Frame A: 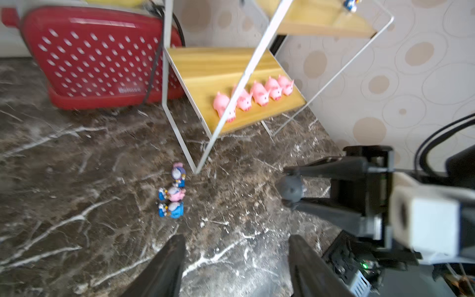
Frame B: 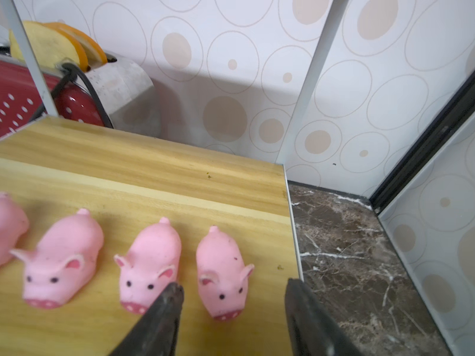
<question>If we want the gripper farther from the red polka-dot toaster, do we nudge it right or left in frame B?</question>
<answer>right</answer>
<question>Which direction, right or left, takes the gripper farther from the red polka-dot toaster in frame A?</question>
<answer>right</answer>
